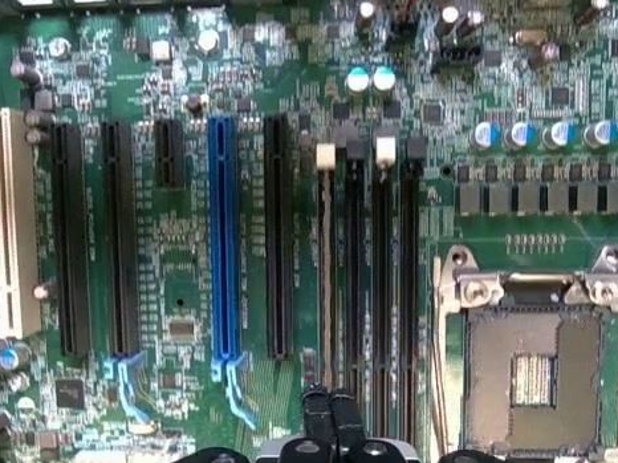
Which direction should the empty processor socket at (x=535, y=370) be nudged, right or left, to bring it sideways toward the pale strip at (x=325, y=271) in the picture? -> Left.
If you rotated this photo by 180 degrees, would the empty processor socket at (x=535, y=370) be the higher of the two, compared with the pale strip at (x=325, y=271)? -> Yes.
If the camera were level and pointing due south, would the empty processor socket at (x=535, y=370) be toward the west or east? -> West.
